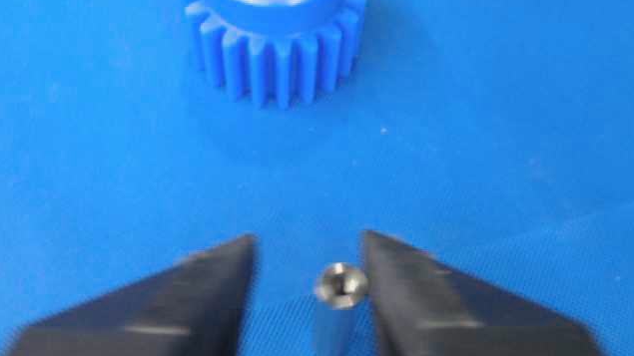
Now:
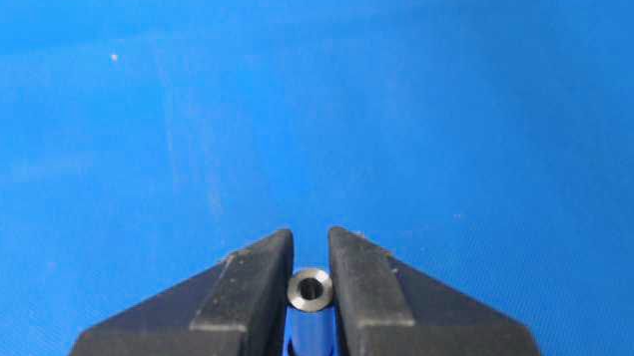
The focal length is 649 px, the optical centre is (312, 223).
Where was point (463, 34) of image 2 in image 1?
out of view
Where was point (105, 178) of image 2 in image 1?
out of view
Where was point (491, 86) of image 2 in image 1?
out of view
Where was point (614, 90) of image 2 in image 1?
out of view
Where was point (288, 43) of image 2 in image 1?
out of view
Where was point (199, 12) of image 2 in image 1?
out of view
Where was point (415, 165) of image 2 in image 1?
out of view
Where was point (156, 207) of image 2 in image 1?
out of view
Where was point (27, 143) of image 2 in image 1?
out of view
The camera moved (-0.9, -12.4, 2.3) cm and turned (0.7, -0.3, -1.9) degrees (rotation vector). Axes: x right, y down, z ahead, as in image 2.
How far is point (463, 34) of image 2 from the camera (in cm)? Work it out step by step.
Same point in image 1: out of view, so can't triangulate
Estimated depth ≈ 31.6 cm
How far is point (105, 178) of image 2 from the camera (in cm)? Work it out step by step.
Same point in image 1: out of view, so can't triangulate
Estimated depth ≈ 26.5 cm
